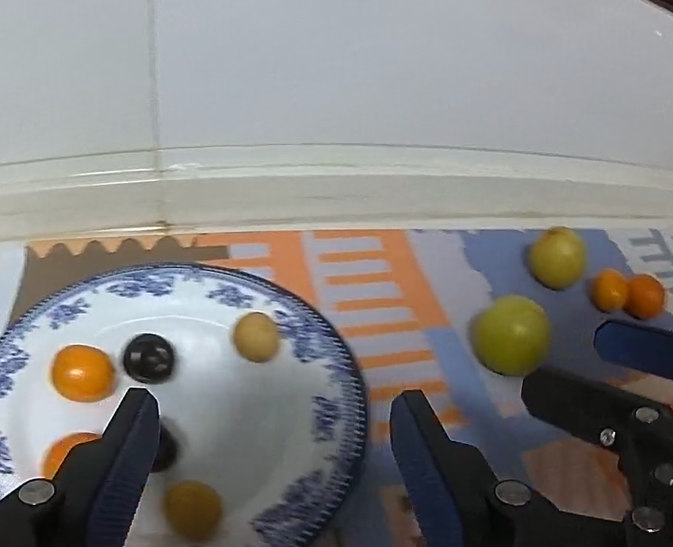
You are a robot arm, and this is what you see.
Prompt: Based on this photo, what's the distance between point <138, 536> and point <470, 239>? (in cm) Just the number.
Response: 33.7

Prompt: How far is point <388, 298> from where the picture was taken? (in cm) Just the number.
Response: 34.0

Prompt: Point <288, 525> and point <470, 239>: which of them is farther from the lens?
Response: point <470, 239>

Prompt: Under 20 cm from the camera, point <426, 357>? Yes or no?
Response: no

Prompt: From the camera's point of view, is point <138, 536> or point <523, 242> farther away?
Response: point <523, 242>

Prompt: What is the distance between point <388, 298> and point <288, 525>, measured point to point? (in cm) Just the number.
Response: 18.2

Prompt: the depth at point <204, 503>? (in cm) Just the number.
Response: 18.6

